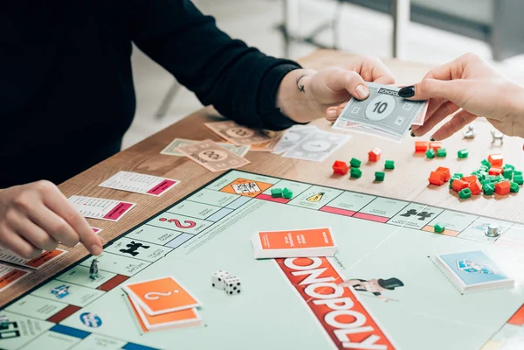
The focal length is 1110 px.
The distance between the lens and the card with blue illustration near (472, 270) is 103 cm.
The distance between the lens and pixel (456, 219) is 113 cm.
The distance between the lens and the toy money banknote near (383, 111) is 121 cm.
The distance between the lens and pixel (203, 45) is 141 cm.
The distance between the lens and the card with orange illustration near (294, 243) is 108 cm.
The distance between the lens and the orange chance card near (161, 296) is 101 cm.
